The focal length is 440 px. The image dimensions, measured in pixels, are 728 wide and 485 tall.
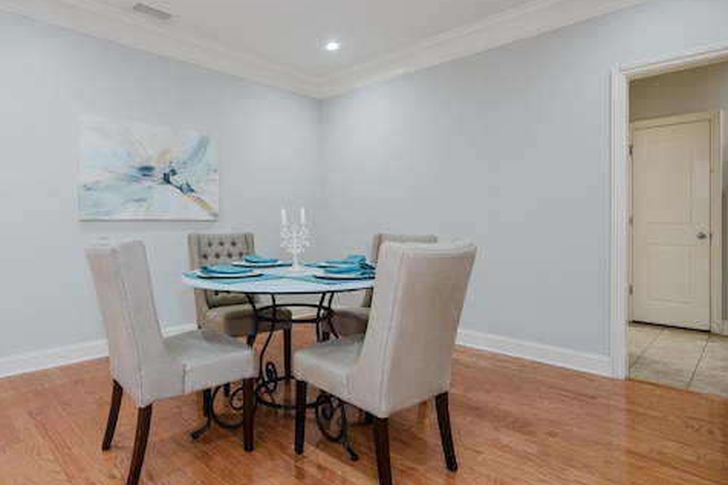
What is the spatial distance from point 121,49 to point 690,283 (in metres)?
5.58

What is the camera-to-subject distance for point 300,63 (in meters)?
4.27

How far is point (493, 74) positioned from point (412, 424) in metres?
2.75

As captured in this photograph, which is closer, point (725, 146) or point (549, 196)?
point (549, 196)

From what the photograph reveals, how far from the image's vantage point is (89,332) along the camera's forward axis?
3.13m

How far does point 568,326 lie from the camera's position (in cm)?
335

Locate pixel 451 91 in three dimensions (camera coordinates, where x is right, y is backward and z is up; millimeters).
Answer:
(748, -3850, 1333)

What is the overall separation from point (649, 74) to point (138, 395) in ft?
11.5

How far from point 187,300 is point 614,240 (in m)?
3.30

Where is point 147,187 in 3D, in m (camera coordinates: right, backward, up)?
(-1.78, -3.38, 0.45)

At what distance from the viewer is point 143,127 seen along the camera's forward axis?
3.33m

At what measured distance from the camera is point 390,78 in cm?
426

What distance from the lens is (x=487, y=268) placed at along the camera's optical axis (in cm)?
373

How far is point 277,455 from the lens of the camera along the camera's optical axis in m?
2.01

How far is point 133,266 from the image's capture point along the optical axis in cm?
162

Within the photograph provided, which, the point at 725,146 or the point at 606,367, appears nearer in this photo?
the point at 606,367

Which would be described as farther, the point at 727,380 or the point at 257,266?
the point at 727,380

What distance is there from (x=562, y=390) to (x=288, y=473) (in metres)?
1.87

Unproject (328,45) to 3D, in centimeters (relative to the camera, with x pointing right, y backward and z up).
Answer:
(-34, -384, 179)

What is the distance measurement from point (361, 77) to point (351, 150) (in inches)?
29.9

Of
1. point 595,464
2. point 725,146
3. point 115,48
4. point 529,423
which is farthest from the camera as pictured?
point 725,146

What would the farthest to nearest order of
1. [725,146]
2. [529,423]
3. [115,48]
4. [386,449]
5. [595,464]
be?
[725,146] → [115,48] → [529,423] → [595,464] → [386,449]

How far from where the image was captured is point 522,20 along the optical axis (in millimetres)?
3394
